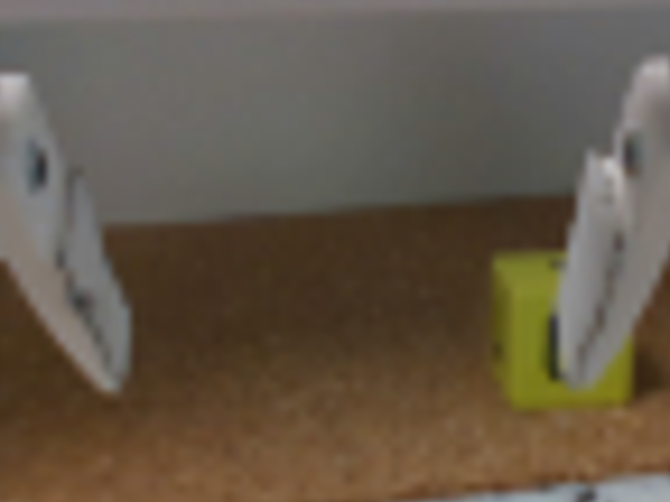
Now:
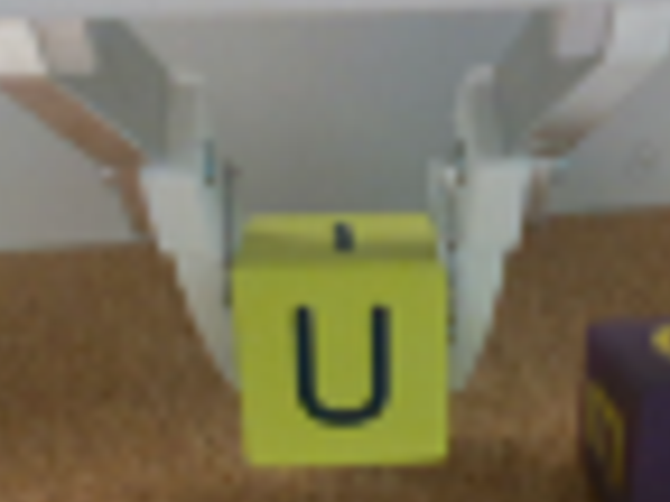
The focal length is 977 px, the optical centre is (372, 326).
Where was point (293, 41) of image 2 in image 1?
[428, 51]
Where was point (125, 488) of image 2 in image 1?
[390, 371]
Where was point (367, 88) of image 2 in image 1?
[486, 86]
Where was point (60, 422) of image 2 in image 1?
[323, 336]
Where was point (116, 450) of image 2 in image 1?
[371, 351]
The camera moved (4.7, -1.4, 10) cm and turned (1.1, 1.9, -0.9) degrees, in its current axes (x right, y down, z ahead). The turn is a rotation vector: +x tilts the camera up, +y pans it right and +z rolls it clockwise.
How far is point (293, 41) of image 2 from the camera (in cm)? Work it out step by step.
In image 1: (428, 51)
Lens distortion: small
With the camera's turn undone = (428, 51) rotated by (-1.1, -1.9, 0.9) degrees = (399, 72)
Parallax in x = 399 - 293 = 106 px
Pixels from centre = 399 - 372 = 27 px
Depth = (focal length · move right - pixels from centre · move ahead) / parallax = (977 · 4.7 - 27 · 10) / 106 = (4591.9 - 270) / 106 = 4321.9 / 106 = 40.8 cm
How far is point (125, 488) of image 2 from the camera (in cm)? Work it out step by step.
In image 1: (390, 371)
Lens distortion: small
With the camera's turn undone = (390, 371) rotated by (-1.1, -1.9, 0.9) degrees = (357, 390)
Parallax in x = 357 - 125 = 232 px
Pixels from centre = 357 - 372 = -15 px
Depth = (focal length · move right - pixels from centre · move ahead) / parallax = (977 · 4.7 - (-15) · 10) / 232 = (4591.9 - (-150)) / 232 = 4741.9 / 232 = 20.4 cm
